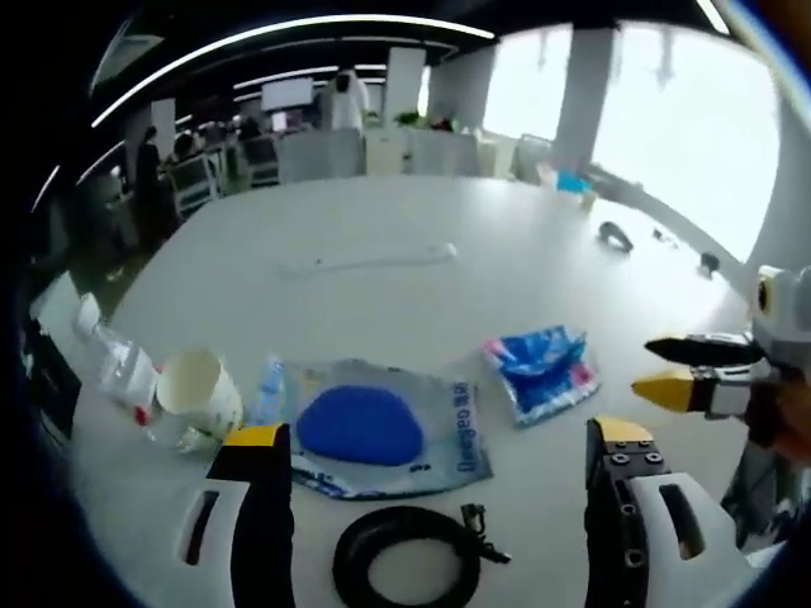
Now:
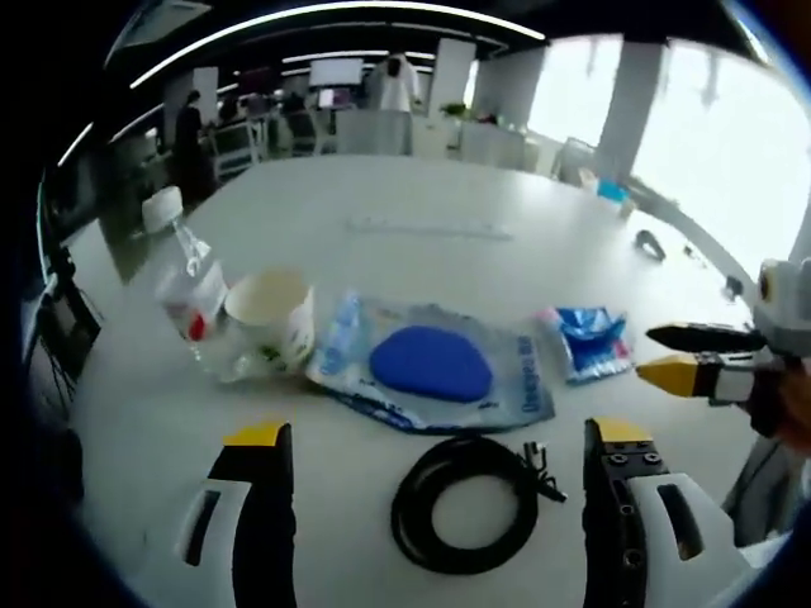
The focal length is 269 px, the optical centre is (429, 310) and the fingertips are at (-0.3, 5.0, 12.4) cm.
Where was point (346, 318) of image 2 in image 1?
[271, 385]
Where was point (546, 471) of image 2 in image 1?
[485, 535]
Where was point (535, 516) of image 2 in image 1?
[477, 578]
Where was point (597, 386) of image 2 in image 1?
[551, 425]
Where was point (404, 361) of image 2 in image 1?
[330, 427]
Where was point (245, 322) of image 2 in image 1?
[173, 412]
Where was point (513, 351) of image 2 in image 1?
[447, 402]
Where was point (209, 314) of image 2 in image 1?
[146, 403]
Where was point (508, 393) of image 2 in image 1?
[442, 451]
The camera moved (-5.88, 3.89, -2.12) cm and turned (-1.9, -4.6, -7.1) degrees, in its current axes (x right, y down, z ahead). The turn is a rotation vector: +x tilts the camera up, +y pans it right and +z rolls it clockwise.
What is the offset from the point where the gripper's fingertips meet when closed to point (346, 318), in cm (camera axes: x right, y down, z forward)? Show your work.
Match in image 1: (271, 385)
Lens distortion: too large to triangulate
Depth by eye ≈ 24.9 cm
Right of the camera ≈ -7.9 cm
Down from the camera ≈ 0.8 cm
From the fingertips = (right, down, depth) - fingertips = (-7.9, 0.8, 24.9) - (-0.3, 5.0, 12.4) = (-7.6, -4.2, 12.5) cm
If I closed now, would that point be between the fingertips? no
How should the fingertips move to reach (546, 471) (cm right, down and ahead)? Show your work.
Match in image 1: (485, 535)
Lens distortion: too large to triangulate
Depth by eye ≈ 16.9 cm
Right of the camera ≈ 9.2 cm
Down from the camera ≈ 12.7 cm
From the fingertips = (right, down, depth) - fingertips = (9.2, 12.7, 16.9) - (-0.3, 5.0, 12.4) = (9.5, 7.7, 4.5) cm
If I closed now, would that point be between the fingertips? no
